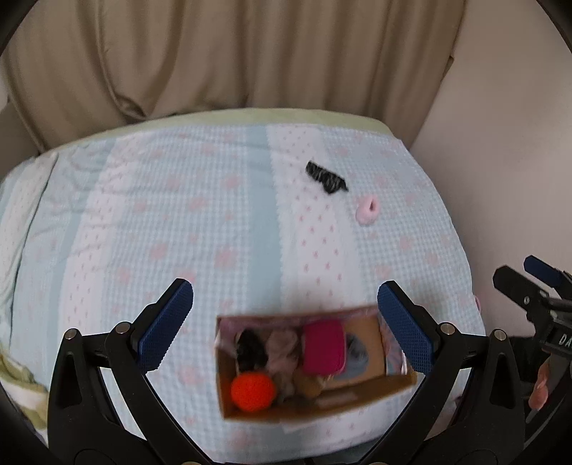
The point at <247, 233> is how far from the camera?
The point at <247, 233> sits about 510 millimeters away.
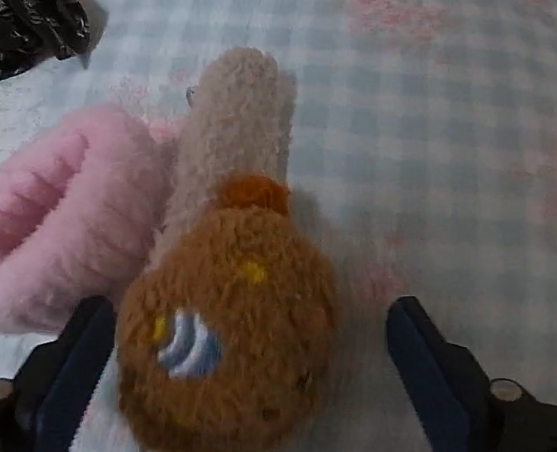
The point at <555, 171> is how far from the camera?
The point at <555, 171> sits about 134 millimeters away.
